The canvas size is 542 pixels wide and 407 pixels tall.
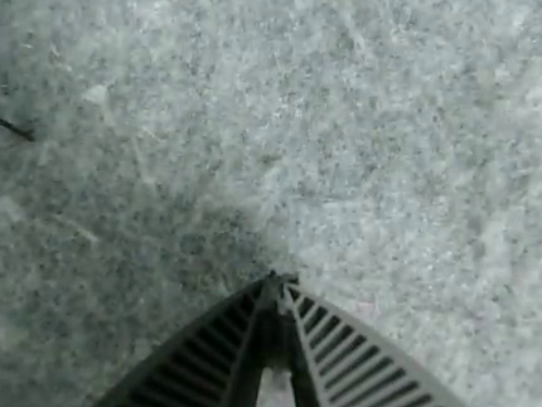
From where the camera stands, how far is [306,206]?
132 millimetres

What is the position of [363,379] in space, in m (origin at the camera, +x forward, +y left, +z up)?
(0.092, -0.015, -0.029)

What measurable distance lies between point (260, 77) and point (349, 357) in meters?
0.069

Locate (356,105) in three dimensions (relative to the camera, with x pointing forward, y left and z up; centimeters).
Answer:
(13.2, -2.0, 2.3)

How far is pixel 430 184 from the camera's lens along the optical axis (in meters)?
0.129

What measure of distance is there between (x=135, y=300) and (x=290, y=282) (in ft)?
0.121

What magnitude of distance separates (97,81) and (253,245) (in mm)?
54

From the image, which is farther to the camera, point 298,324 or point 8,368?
point 8,368

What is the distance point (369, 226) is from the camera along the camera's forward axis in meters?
0.130

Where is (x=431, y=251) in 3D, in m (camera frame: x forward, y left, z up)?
(0.128, -0.037, -0.011)

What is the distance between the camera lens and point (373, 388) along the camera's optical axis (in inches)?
3.54

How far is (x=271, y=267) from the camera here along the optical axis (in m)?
0.132

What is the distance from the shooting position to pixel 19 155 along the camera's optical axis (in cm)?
13.9

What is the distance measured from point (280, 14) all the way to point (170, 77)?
1.18 inches

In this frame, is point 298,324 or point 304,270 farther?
point 304,270

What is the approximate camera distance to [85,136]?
5.43 inches

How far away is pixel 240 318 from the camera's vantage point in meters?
0.115

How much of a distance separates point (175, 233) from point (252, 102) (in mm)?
36

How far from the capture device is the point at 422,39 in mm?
132
